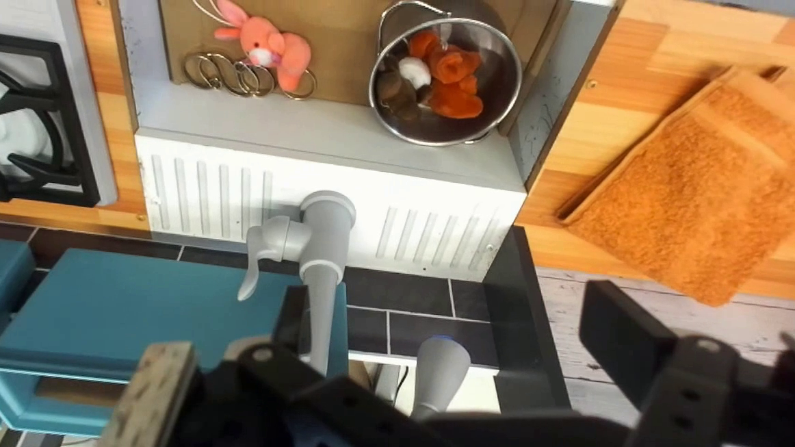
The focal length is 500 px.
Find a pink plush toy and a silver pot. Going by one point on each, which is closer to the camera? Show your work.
Pink plush toy: pixel (276, 50), depth: about 40.2 cm
Silver pot: pixel (464, 21), depth: about 36.3 cm
Comparison: 36.3 < 40.2
Answer: silver pot
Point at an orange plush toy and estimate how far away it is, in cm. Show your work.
Location: (455, 103)
Edges: (436, 35), (469, 117)
Apparent span = sqrt((469 - 436)^2 + (117 - 35)^2) = 88 px
Actual span: about 7.1 cm
Depth = focal length * actual span / apparent span = 500 * 7.1 / 88 = 40.3 cm
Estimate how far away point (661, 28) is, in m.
0.323
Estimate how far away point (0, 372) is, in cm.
36.4
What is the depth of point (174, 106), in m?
0.426
